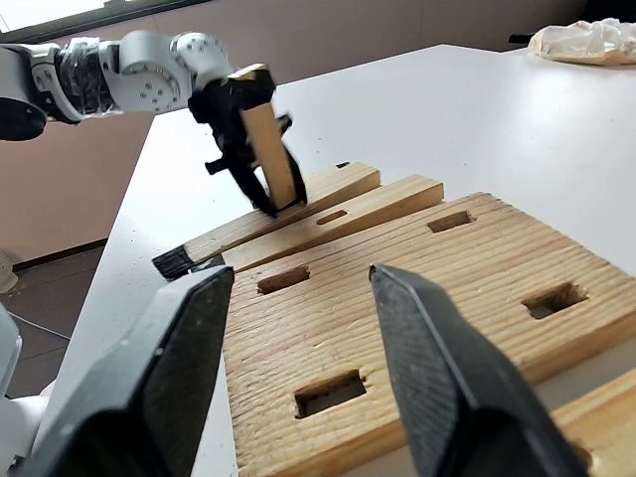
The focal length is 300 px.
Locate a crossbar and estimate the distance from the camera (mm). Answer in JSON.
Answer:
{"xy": [268, 150], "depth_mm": 255}

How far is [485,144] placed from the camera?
354 mm

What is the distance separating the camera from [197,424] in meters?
0.073

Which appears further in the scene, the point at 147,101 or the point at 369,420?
the point at 147,101

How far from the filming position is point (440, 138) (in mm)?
388

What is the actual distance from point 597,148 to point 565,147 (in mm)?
28

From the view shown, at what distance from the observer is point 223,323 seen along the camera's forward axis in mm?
91

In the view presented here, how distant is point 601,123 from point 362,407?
436mm

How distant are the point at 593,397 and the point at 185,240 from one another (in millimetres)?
322

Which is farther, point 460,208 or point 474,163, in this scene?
point 474,163

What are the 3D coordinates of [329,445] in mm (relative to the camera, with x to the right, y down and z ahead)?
(7, 79, 126)

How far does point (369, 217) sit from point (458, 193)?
0.368 ft

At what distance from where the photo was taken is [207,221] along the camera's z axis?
0.337 m

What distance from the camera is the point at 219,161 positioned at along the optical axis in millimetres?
281

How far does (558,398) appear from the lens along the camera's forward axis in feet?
0.474

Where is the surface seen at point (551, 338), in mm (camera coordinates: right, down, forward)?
(115, 40, 145)

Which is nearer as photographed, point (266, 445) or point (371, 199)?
point (266, 445)

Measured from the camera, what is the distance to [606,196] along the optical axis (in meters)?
0.254
